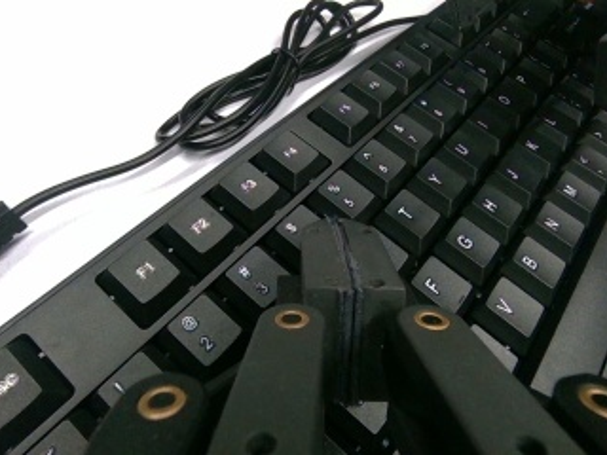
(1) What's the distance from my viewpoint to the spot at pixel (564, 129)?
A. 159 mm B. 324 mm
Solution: A. 159 mm
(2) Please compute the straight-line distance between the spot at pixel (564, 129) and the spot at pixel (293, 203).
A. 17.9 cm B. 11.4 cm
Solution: B. 11.4 cm
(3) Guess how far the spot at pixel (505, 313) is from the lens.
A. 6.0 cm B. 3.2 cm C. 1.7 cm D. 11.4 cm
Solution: D. 11.4 cm
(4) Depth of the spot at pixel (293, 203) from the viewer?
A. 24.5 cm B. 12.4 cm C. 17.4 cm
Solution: B. 12.4 cm
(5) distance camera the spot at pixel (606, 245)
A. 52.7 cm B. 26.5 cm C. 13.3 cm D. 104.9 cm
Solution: C. 13.3 cm
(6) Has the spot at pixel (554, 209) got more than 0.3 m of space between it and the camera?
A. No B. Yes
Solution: A. No
